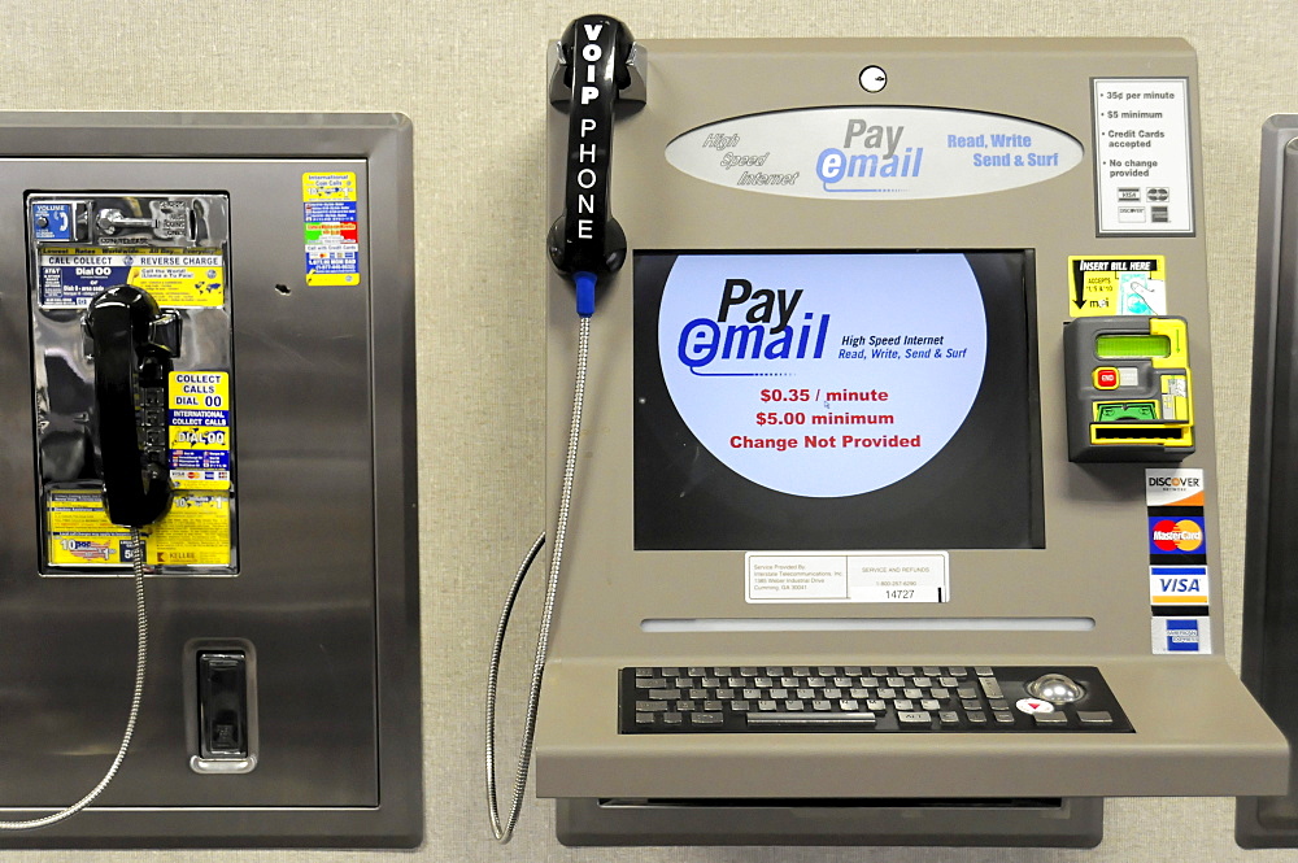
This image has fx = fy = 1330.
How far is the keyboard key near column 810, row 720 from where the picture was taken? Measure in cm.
101.1 centimetres

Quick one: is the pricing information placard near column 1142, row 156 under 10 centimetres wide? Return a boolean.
true

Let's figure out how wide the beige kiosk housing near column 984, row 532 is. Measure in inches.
22.1 inches

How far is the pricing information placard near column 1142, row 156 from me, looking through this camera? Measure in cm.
112.6 centimetres

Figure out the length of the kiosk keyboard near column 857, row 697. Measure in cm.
38.6 centimetres

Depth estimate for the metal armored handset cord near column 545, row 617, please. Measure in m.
1.106 metres

